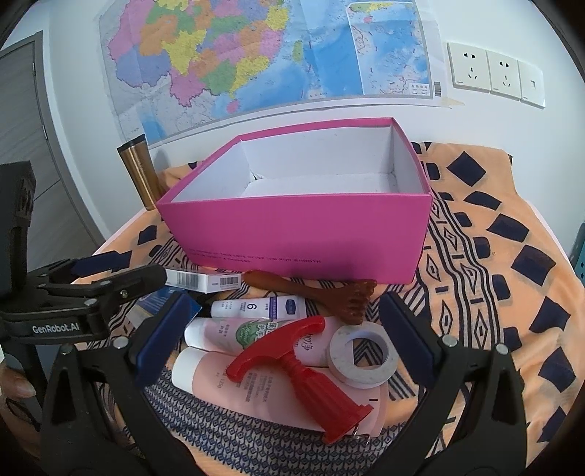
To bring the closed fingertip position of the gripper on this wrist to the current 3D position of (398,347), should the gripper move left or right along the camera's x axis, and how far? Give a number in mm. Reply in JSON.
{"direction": "right", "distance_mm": 49}

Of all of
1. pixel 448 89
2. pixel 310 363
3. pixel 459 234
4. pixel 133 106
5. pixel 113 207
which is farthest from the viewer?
pixel 113 207

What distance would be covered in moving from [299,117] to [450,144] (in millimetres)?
296

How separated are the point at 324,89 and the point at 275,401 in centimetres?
44.5

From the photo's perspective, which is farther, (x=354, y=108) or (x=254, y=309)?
(x=354, y=108)

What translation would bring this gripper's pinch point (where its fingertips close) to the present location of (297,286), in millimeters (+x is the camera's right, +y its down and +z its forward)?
(12, 19, 89)

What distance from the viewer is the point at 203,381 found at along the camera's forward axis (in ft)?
0.44

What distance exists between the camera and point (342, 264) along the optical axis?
20.6 centimetres

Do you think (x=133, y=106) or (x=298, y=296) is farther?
(x=133, y=106)

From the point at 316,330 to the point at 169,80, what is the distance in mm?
617

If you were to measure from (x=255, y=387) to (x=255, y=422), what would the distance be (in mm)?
36

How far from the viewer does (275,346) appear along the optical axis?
146 mm

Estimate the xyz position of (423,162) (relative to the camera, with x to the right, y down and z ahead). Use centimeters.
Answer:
(24.5, -11.8, 32.6)

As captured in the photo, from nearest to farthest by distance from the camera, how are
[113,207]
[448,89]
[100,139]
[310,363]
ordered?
1. [310,363]
2. [448,89]
3. [100,139]
4. [113,207]

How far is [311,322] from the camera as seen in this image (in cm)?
16.2

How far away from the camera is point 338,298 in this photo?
0.19 metres

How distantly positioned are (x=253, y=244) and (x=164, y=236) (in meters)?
0.26

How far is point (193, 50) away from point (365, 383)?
625 millimetres

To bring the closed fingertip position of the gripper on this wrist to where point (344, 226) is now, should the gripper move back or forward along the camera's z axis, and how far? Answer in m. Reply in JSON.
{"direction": "forward", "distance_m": 0.046}

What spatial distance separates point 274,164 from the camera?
42.3 centimetres

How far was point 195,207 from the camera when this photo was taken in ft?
0.71

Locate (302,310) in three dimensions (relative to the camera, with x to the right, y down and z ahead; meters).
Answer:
(0.018, 0.076, 0.203)

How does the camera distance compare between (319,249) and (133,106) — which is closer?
(319,249)

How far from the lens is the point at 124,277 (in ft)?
0.35

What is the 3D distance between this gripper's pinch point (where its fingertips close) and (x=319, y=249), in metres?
0.08

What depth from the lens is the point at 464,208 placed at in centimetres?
25.7

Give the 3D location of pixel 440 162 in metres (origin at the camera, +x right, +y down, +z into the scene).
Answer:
(0.274, -0.117, 0.311)
